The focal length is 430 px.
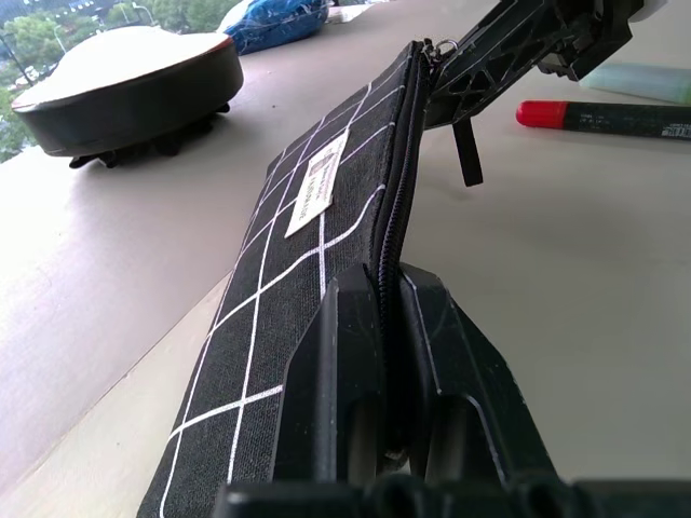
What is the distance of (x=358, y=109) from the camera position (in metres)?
0.190

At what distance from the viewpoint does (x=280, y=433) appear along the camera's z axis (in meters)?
0.061

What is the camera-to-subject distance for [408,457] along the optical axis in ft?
0.241

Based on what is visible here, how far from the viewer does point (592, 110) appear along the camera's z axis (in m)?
0.259

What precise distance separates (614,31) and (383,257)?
15.0 centimetres

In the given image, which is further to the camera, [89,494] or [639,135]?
[639,135]

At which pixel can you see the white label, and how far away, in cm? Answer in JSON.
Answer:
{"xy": [315, 196], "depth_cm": 16.7}

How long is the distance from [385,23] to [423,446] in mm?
642

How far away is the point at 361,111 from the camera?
18.7cm

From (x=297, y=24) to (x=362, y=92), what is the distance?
1.521ft

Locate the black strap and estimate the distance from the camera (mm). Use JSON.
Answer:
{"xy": [465, 151], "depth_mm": 212}

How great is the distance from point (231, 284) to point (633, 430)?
15.2cm

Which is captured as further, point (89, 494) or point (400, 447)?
point (89, 494)

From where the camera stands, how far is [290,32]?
1.962ft

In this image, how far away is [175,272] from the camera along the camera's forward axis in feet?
0.804

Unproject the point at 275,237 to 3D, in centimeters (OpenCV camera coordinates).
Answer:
(-2.7, -0.9, 17.0)

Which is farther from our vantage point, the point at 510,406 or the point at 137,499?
the point at 137,499

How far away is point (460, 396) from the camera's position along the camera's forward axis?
61mm

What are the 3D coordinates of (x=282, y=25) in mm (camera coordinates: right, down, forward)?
(-87, -328, 589)
